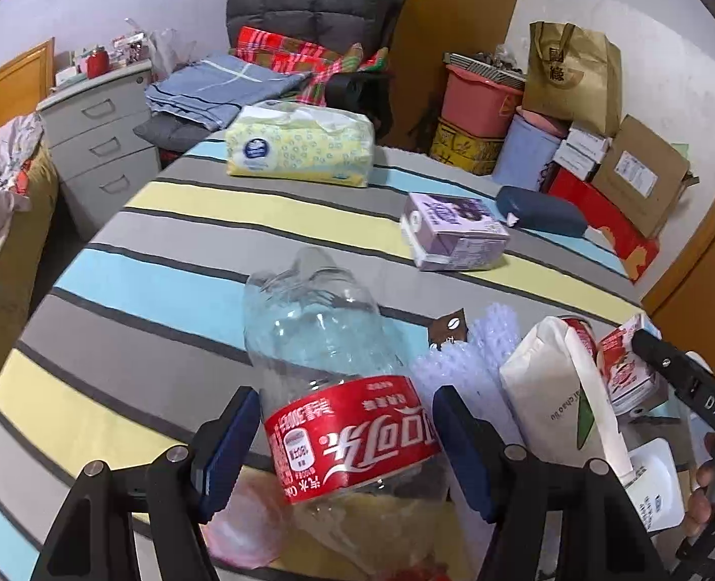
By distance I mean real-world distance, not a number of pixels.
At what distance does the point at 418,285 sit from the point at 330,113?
179 mm

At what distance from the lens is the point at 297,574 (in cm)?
8.6

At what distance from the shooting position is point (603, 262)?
30.7 centimetres

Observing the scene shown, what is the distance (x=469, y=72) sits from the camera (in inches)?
28.48

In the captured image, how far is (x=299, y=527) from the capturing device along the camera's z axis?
0.10 metres

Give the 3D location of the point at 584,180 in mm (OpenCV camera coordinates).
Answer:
(655, -327, 685)

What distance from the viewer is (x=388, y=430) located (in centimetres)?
8.7

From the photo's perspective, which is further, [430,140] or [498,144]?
[430,140]

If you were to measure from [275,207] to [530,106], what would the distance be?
36.26 inches

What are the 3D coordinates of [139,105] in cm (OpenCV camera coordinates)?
(-65.4, -57.8, 64.9)

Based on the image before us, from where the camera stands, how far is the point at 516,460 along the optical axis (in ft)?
0.22

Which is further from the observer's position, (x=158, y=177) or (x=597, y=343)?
(x=158, y=177)

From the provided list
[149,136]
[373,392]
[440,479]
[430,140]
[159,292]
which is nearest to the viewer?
[373,392]

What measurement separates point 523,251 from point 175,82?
785mm

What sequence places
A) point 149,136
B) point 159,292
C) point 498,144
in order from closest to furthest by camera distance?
point 159,292
point 149,136
point 498,144

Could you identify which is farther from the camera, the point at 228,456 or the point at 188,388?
the point at 188,388

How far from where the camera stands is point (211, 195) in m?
0.24

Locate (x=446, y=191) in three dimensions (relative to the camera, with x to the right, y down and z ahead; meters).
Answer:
(0.096, -0.107, 0.314)

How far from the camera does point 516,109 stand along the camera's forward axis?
782 millimetres

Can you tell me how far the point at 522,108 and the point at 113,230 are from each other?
3.461ft

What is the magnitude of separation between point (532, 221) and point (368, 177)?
18.3cm

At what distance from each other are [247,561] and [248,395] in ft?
0.23

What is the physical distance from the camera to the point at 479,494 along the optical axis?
0.212ft
